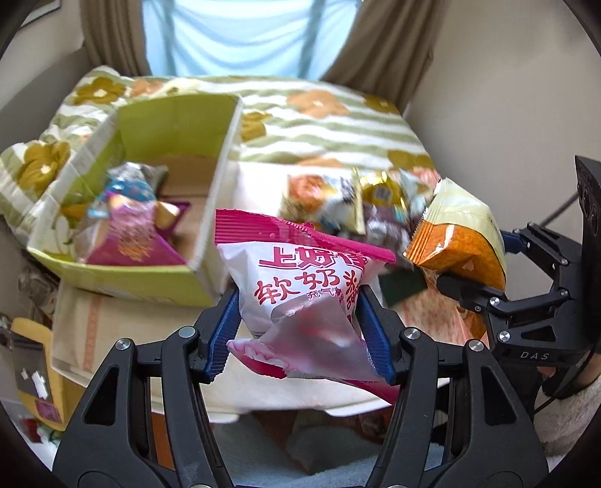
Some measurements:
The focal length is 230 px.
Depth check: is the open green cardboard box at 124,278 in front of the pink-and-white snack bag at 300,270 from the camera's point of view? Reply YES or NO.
NO
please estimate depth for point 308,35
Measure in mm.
Approx. 1072mm
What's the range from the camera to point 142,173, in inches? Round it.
Approx. 11in
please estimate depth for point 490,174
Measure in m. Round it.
Approx. 0.68m
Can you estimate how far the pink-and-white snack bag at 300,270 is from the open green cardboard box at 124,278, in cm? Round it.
Approx. 19cm
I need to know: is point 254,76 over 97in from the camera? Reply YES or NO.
NO
